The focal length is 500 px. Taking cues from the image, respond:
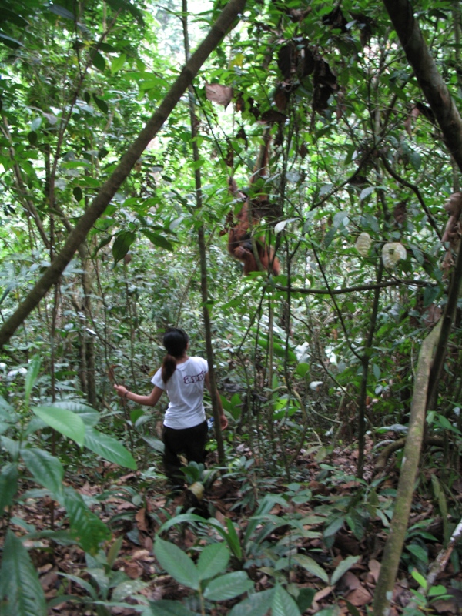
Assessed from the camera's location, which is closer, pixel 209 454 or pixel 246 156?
pixel 246 156

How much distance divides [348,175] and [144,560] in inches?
103

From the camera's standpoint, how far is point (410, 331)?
123 inches

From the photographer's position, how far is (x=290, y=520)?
7.39 ft

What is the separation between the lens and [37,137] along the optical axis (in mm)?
2908

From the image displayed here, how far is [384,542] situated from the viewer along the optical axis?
245cm

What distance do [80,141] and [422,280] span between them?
2.67 metres

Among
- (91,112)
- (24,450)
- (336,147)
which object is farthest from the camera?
(336,147)

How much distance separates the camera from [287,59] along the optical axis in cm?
264

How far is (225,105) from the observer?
278cm

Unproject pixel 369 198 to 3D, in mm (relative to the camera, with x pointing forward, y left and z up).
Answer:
(3096, -861, 680)

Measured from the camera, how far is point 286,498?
9.23ft

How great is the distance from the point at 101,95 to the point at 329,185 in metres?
2.00

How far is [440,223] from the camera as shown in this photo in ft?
11.0

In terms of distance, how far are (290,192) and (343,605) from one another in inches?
89.8

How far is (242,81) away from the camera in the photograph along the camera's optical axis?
3010mm

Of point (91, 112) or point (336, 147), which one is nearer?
point (91, 112)

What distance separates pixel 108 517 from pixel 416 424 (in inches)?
68.1

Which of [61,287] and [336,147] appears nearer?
[336,147]

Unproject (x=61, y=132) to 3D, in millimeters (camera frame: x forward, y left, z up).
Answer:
(2328, 788, 816)

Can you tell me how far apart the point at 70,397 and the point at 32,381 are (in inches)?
71.2

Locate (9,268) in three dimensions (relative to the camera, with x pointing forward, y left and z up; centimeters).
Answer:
(405, 180, 32)

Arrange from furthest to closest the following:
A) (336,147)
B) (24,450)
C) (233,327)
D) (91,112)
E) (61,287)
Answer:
(233,327) → (61,287) → (336,147) → (91,112) → (24,450)
